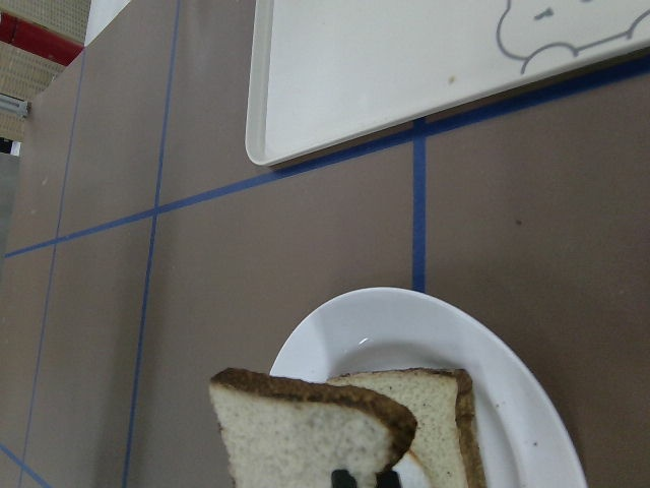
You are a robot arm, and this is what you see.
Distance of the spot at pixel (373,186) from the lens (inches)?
Around 14.0in

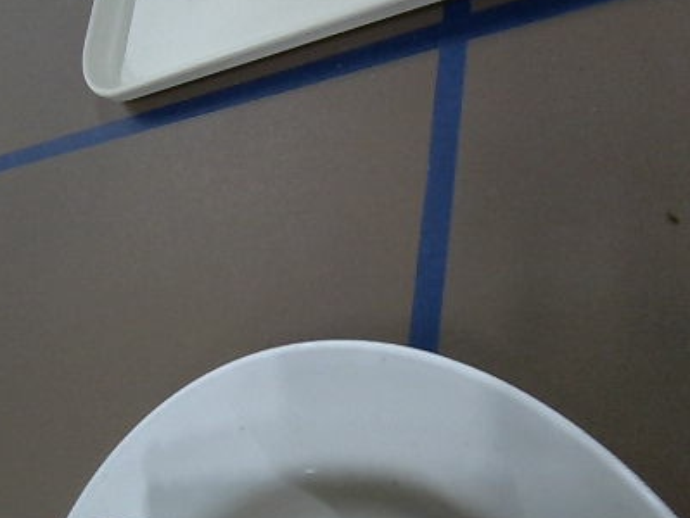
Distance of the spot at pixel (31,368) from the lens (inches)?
Around 13.7in

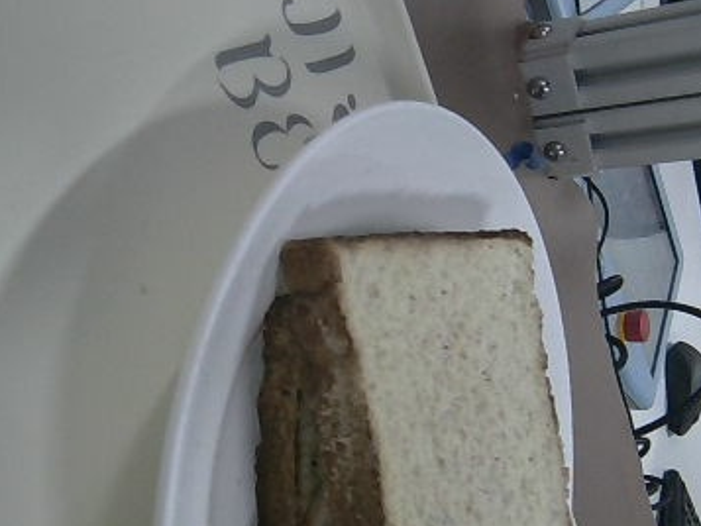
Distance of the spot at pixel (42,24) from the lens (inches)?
Around 7.4in

